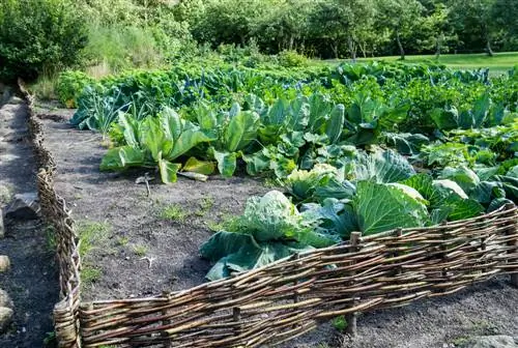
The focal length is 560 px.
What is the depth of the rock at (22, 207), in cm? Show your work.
Edge pixels: (5, 208), (40, 208)
Real size: about 30.9 cm
Size in pixels = 40 - 5 = 35 px
Distance from the camera = focal length * real size / size in pixels = 560 * 30.9 / 35 = 494.4 cm
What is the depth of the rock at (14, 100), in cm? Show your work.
Edge pixels: (9, 100), (24, 102)
Real size: about 37.3 cm
Size in pixels = sqrt((24 - 9)^2 + (102 - 100)^2) = 15 px
Distance from the camera = focal length * real size / size in pixels = 560 * 37.3 / 15 = 1392.5 cm
